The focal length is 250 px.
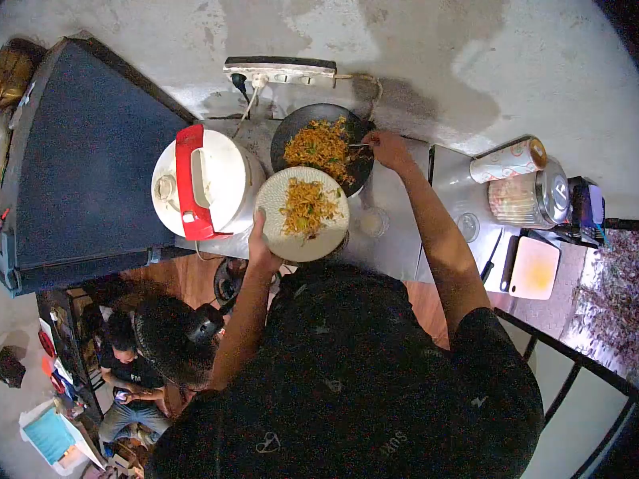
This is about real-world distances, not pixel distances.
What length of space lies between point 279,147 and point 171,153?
0.914 ft

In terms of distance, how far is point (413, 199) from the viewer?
439 millimetres

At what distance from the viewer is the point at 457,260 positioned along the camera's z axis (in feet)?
1.218

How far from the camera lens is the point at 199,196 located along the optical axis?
47.4cm

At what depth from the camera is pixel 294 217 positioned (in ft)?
1.726

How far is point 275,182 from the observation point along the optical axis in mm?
543

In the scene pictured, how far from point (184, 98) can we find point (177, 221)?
43.0 centimetres

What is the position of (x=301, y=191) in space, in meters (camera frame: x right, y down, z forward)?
(-0.040, -0.106, 0.536)

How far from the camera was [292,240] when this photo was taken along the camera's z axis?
540 mm

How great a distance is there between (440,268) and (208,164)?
516 millimetres

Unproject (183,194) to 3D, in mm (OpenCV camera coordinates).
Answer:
(-282, -93, 448)

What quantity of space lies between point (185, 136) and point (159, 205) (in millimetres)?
171

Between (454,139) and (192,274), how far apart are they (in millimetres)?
1633

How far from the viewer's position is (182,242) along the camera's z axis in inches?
28.22

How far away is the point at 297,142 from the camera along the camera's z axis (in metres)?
0.590

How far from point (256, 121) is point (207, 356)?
2.640 feet

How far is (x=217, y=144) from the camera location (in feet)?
1.569

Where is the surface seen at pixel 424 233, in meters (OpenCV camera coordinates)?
(0.195, -0.011, 0.425)
